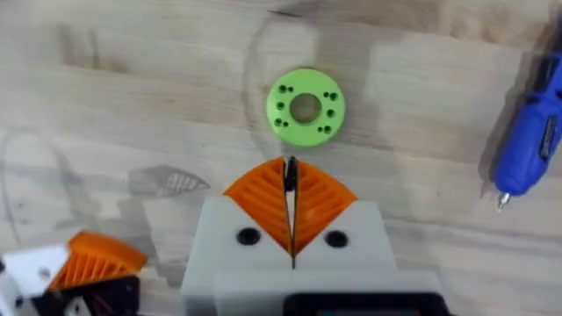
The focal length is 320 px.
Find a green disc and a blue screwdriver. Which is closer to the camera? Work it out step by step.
Green disc: pixel (306, 107), depth ~ 37.9 cm
Blue screwdriver: pixel (531, 132), depth ~ 34.3 cm
Depths: 34.3 < 37.9
Closer to the camera: blue screwdriver
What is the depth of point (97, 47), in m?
0.369
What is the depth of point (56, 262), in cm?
24.4
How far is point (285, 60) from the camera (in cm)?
36.7
